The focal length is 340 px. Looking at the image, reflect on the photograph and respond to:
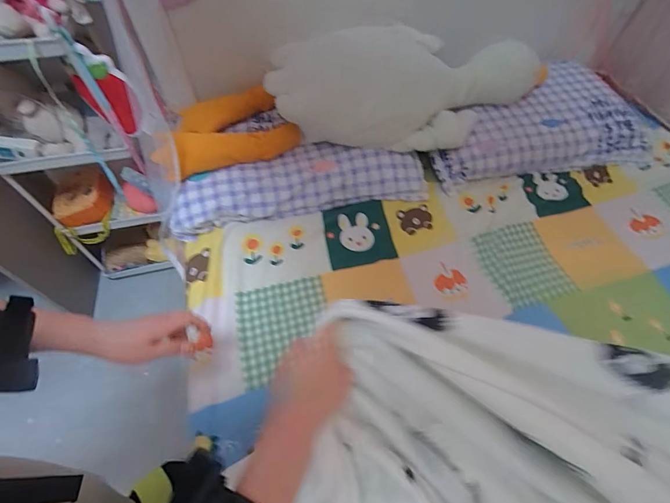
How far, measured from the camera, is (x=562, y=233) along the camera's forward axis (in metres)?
0.906

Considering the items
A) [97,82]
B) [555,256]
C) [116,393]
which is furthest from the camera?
[116,393]

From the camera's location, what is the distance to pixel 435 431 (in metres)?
0.405

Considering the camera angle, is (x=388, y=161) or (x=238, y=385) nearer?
(x=238, y=385)

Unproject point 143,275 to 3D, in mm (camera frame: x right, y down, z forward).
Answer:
(-777, 95, 1386)

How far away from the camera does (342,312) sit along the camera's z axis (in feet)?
1.262

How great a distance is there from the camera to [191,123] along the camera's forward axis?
0.982 metres

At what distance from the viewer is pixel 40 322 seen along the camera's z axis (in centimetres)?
39.7

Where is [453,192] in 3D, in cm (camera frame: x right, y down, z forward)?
(33.6, -16.8, 97.0)

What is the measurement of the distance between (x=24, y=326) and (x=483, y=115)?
3.758ft

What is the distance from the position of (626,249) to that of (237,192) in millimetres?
1008

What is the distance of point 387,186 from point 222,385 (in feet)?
2.095

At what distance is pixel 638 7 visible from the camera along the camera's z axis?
1288 mm

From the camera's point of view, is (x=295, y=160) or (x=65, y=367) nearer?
(x=295, y=160)

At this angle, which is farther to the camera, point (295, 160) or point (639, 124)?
point (639, 124)

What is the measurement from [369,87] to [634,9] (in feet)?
3.892

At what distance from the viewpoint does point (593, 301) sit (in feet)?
2.588

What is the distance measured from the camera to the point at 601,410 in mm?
394

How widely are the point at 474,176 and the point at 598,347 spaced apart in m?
0.664

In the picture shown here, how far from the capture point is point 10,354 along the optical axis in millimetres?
376

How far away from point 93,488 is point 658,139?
1.777 meters

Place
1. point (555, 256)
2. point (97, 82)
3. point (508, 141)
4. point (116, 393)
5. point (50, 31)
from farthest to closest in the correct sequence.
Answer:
point (116, 393) → point (508, 141) → point (555, 256) → point (97, 82) → point (50, 31)

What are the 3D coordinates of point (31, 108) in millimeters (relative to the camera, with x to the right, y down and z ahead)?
(-738, -347, 830)
